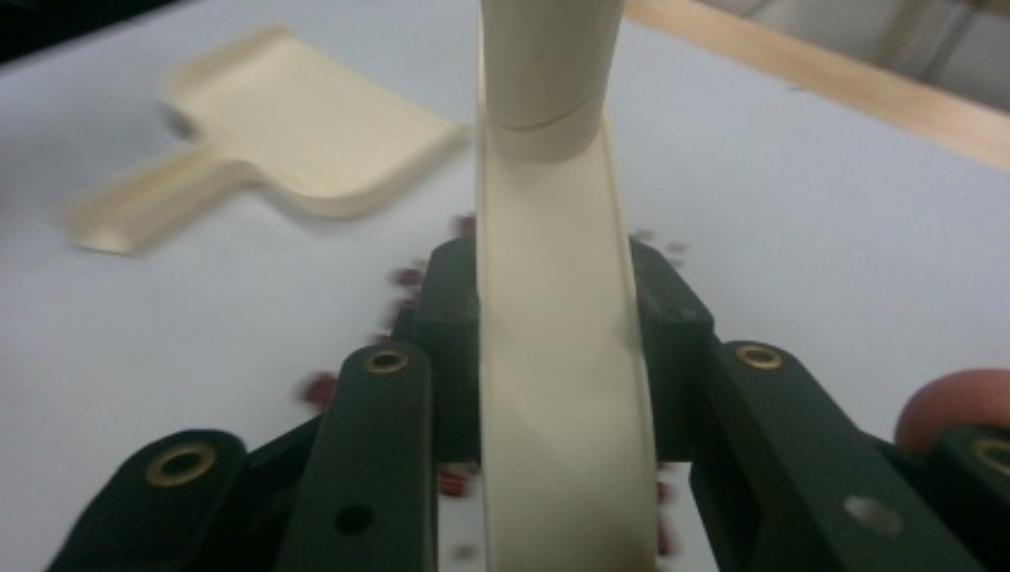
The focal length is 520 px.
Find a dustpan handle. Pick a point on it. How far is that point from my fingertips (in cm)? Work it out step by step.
Where the fingertips would meet: pixel (545, 315), depth ≈ 11.2 cm
Dustpan handle: pixel (153, 201), depth ≈ 24.7 cm
Forward = object depth - fingertip depth = 24.7 - 11.2 = 13.5 cm
Right of the fingertips ≈ -17.7 cm
Down from the fingertips ≈ -4.7 cm
Distance = √(forward² + right² + down²) = √(13.5² + (-17.7)² + (-4.7)²) = 22.8 cm
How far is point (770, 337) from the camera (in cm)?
22.8
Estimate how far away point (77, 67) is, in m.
0.34
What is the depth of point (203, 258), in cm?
25.1
